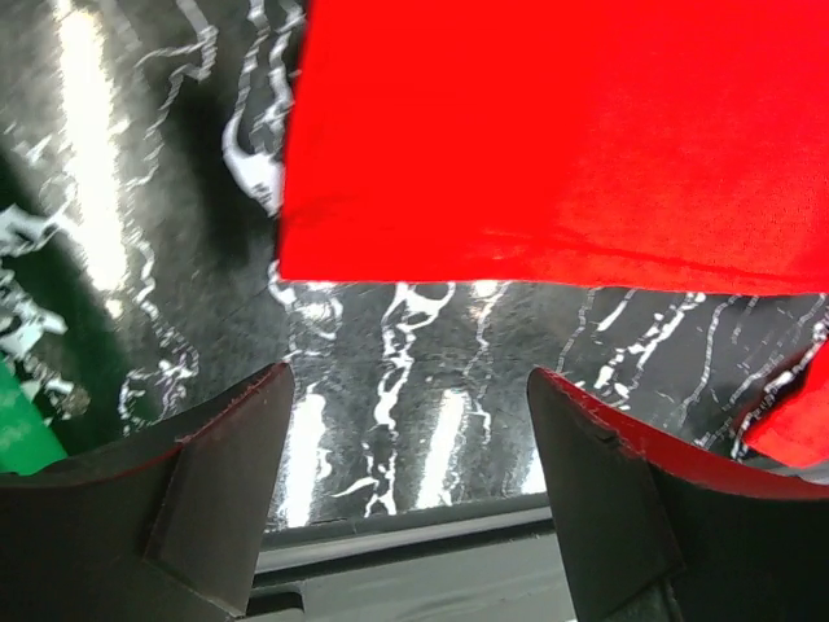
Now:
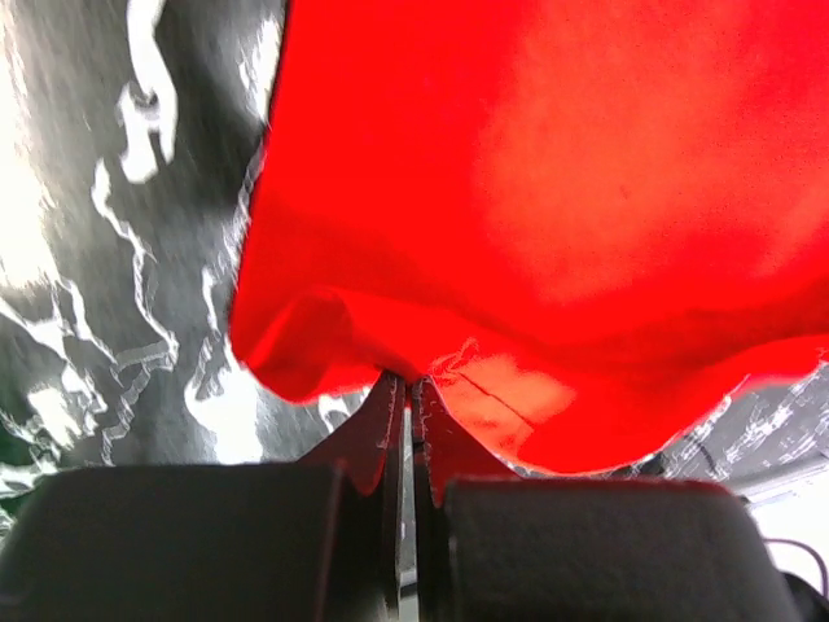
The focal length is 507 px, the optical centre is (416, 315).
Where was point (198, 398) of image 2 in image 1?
[239, 141]
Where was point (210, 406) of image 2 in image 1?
[253, 158]
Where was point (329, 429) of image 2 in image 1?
on the gripper
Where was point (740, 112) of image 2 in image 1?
out of view
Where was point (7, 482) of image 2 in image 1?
on the gripper
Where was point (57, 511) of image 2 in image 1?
on the gripper
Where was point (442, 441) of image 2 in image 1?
on the gripper
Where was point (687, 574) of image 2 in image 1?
on the gripper
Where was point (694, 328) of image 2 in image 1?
out of view
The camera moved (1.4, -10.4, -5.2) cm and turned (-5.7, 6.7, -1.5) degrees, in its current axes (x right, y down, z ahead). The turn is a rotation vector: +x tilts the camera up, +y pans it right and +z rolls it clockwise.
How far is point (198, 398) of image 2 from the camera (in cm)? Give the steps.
In image 1: (239, 141)
Lens distortion: small
With the camera's turn undone = (239, 141) rotated by (5.7, -6.7, 1.5) degrees = (166, 66)
Parallax in y = 66 - 398 = -332 px
Pixels from centre = 66 - 315 = -249 px
Depth = (focal length · move down - pixels from centre · move ahead) / parallax = (507 · (-10.4) - (-249) · (-5.2)) / (-332) = (-5272.8 - 1294.8) / (-332) = -6567.6 / (-332) = 19.8 cm
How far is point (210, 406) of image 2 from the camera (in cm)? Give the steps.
In image 1: (253, 158)
Lens distortion: small
With the camera's turn undone = (253, 158) rotated by (5.7, -6.7, 1.5) degrees = (182, 86)
Parallax in y = 86 - 406 = -320 px
Pixels from centre = 86 - 315 = -229 px
Depth = (focal length · move down - pixels from centre · move ahead) / parallax = (507 · (-10.4) - (-229) · (-5.2)) / (-320) = (-5272.8 - 1190.8) / (-320) = -6463.6 / (-320) = 20.2 cm
